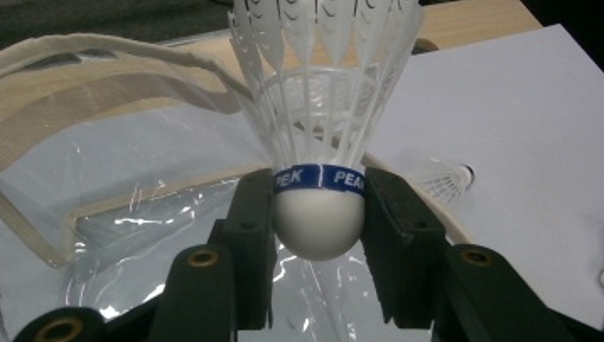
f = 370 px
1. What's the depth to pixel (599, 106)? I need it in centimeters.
53.7 cm
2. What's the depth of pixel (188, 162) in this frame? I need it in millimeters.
372 mm
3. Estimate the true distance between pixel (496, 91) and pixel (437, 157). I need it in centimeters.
15.6 cm
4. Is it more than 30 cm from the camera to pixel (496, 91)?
yes
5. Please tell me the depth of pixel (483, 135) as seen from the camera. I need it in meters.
0.470 m
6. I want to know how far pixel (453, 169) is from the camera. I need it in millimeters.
410 mm
